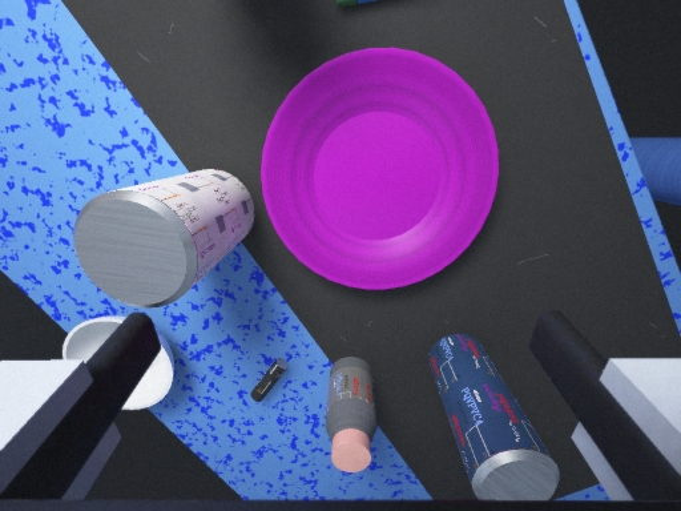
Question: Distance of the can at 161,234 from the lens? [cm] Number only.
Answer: 17.2

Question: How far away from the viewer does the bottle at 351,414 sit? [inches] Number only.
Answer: 10.7

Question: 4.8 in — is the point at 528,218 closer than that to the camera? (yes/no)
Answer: no

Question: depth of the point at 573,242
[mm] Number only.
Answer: 292

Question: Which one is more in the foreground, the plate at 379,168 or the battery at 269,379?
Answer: plate

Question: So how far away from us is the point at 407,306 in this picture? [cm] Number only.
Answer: 31.7

